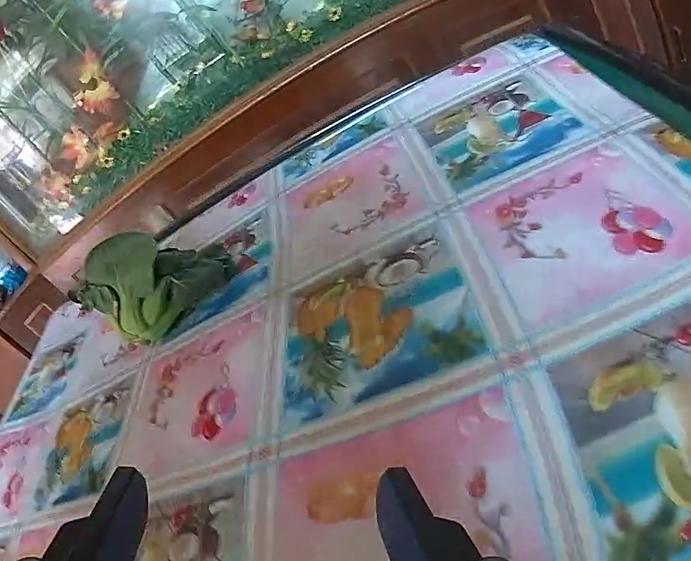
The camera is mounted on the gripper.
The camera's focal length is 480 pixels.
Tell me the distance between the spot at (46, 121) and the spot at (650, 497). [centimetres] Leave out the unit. 145.7
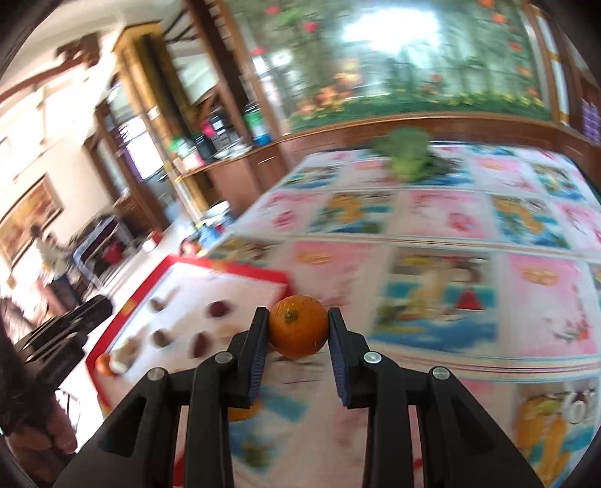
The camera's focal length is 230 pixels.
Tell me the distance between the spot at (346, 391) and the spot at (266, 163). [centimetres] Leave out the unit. 150.7
